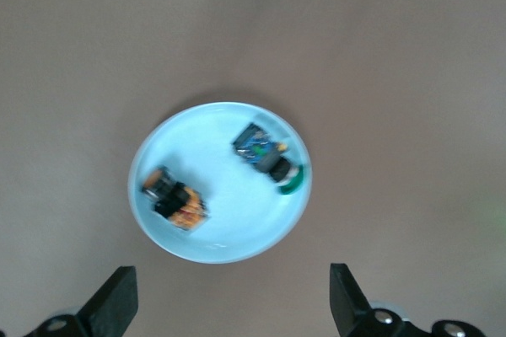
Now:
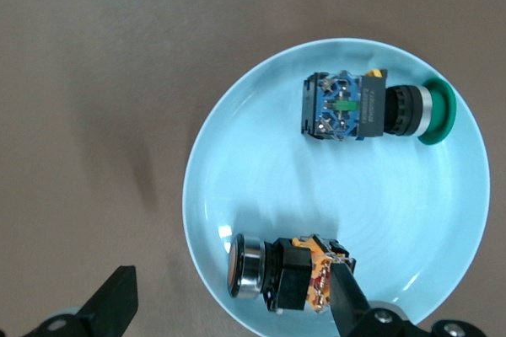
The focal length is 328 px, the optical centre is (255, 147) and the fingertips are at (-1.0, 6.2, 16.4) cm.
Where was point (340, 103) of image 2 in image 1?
[257, 148]
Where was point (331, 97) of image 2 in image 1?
[256, 142]
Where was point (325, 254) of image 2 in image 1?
[197, 204]
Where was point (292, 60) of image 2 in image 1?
[253, 110]
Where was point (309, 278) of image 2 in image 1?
[179, 208]
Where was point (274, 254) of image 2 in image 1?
[173, 187]
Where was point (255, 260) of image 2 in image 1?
[163, 184]
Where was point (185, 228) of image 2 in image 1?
[142, 147]
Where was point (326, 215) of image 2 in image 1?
[211, 187]
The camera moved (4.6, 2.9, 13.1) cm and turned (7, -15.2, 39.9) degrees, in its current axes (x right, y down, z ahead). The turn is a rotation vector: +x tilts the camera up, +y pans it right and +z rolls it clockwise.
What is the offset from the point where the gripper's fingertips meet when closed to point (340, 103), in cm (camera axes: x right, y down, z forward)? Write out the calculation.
Same point in image 1: (257, 148)
Lens distortion: small
Corrected for the turn = (257, 148) rotated by (-7, 15.2, -39.9) degrees = (354, 154)
Shift in y = 154 − 103 = 51 px
Pixels from centre = 154 − 147 = 7 px
Depth = (focal length × move down − pixels from centre × move ahead) / shift = (328 × 2.9 − 7 × 13.1) / 51 = (951.2 − 91.7) / 51 = 859.5 / 51 = 16.9 cm
Right of the camera = (x − centre x) × depth / focal length = (340 − 255) × 16.9 / 328 = 4.4 cm
Down from the camera = (y − centre y) × depth / focal length = (103 − 147) × 16.9 / 328 = -2.3 cm
Offset = (right, down, depth) − fingertips = (4.4, -2.3, 16.9) − (-1.0, 6.2, 16.4) = (5.4, -8.5, 0.5) cm
If I closed now, would that point be between the fingertips? no
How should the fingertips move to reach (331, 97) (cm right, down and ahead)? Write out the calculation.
Same point in image 1: (256, 142)
Lens distortion: small
Corrected for the turn = (256, 142) rotated by (-7, 15.2, -39.9) degrees = (349, 150)
Shift in y = 150 − 97 = 53 px
Pixels from centre = 150 − 147 = 3 px
Depth = (focal length × move down − pixels from centre × move ahead) / shift = (328 × 2.9 − 3 × 13.1) / 53 = (951.2 − 39.3) / 53 = 911.9 / 53 = 17.2 cm
Right of the camera = (x − centre x) × depth / focal length = (331 − 255) × 17.2 / 328 = 4.0 cm
Down from the camera = (y − centre y) × depth / focal length = (97 − 147) × 17.2 / 328 = -2.6 cm
Offset = (right, down, depth) − fingertips = (4.0, -2.6, 17.2) − (-1.0, 6.2, 16.4) = (5.0, -8.8, 0.8) cm
If I closed now, would that point be between the fingertips? no
